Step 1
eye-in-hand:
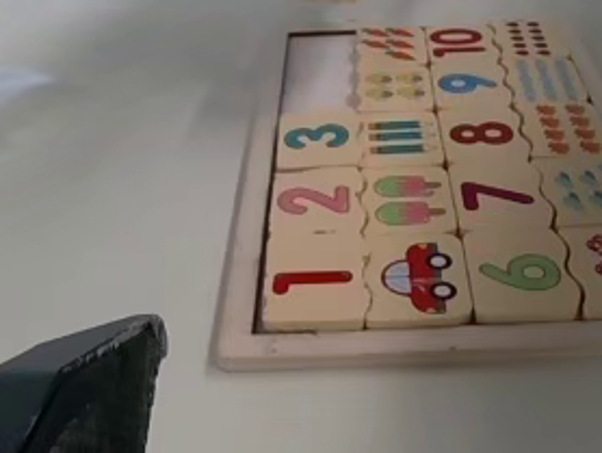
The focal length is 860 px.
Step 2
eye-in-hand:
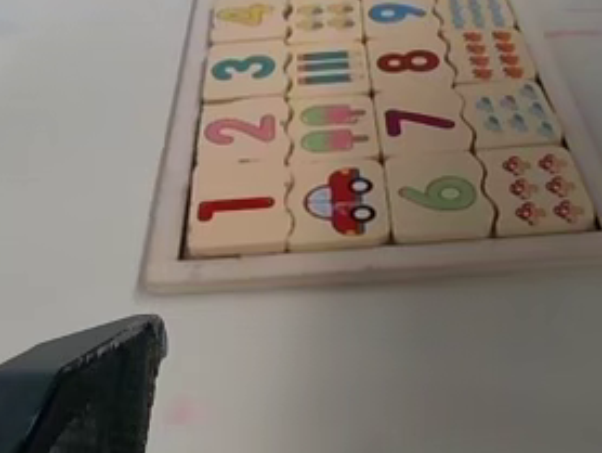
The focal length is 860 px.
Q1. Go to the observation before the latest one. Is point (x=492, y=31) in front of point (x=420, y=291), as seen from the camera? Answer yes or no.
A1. No

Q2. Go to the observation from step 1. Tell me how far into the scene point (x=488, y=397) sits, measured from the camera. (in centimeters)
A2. Roughly 19.9cm from the viewpoint.

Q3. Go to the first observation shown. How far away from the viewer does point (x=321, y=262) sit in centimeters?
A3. Roughly 23.4cm.

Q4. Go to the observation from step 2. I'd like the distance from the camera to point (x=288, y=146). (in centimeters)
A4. The depth is 26.2cm.

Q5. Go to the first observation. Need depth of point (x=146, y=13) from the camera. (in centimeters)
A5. Approximately 39.3cm.

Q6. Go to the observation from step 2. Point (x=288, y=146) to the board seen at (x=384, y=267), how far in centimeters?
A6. 5.9cm

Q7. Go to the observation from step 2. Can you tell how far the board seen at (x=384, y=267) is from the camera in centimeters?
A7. The board seen at (x=384, y=267) sits about 22.1cm away.

